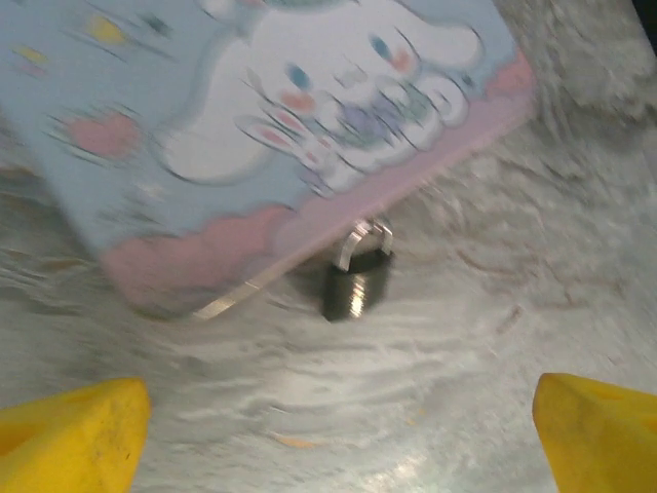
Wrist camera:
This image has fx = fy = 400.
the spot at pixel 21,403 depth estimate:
13.6 centimetres
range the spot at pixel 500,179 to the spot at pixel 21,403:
25.8 centimetres
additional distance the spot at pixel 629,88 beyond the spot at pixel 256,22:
21.4 centimetres
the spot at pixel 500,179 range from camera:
25.0 centimetres
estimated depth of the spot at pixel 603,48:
32.9 centimetres
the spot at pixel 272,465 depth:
16.3 centimetres
